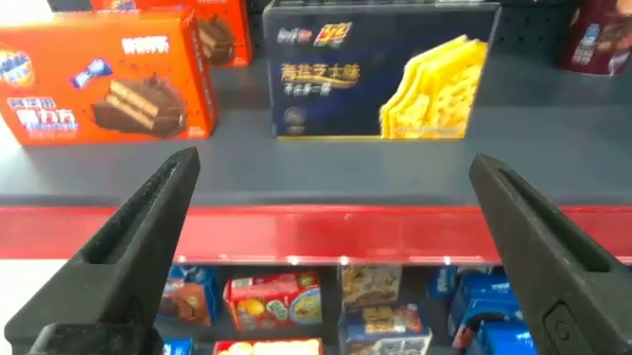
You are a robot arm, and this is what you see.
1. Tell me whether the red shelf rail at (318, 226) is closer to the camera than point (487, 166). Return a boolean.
False
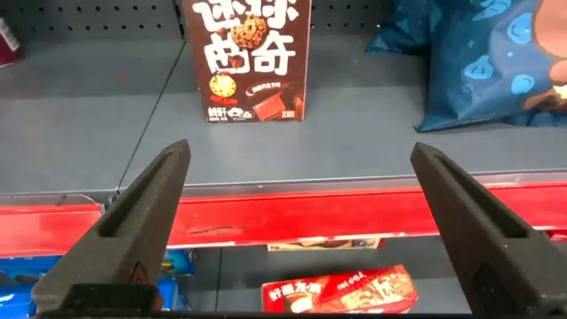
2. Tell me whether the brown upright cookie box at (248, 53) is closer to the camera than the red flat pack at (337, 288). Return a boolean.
True
